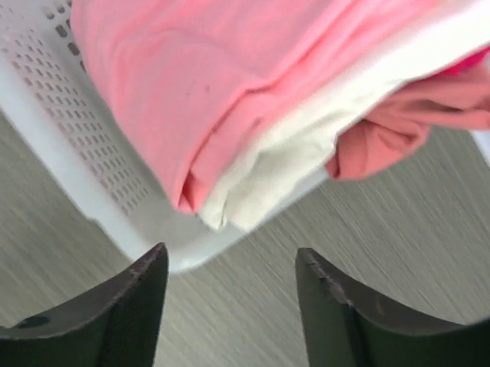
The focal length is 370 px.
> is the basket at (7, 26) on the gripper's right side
No.
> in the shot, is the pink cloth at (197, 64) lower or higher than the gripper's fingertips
Higher.
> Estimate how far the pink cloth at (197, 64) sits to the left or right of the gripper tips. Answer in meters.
0.020 meters to the left.
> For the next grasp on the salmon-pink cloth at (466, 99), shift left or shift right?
Right.
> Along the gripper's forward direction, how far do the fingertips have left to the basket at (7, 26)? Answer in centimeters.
Roughly 15.2 centimeters.
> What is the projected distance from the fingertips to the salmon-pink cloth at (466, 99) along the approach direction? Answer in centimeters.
Roughly 11.6 centimeters.
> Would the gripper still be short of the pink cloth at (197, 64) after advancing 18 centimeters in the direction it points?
No.
